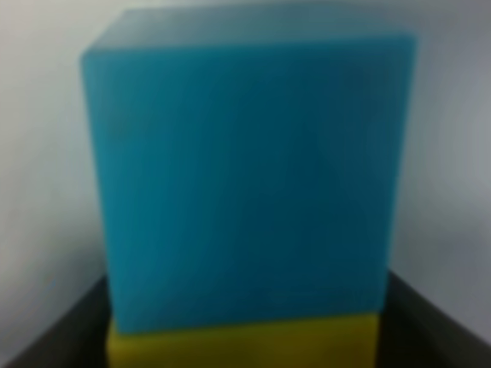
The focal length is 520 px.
How far away does the yellow block at <242, 343> sit from the point where this was shot? Tell me briefly.

Depth: 9.6 centimeters.

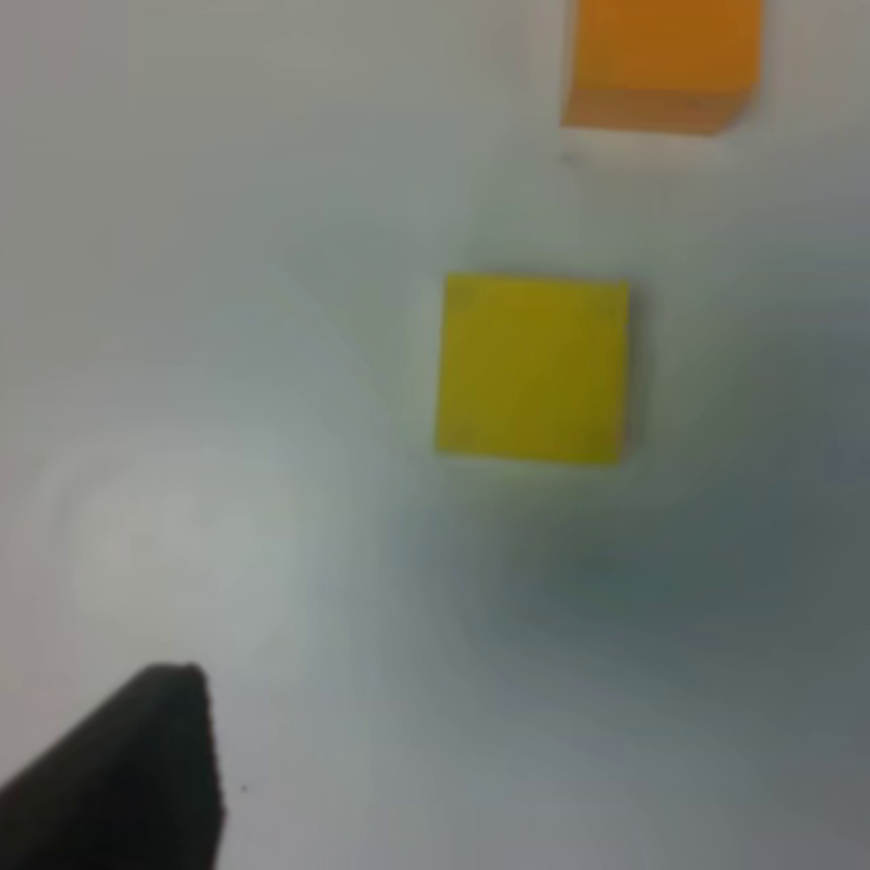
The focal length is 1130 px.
How far away does the orange cube at <664, 49> sit from the point where this was shot? Tell me briefly.

Depth: 25.0 centimeters.

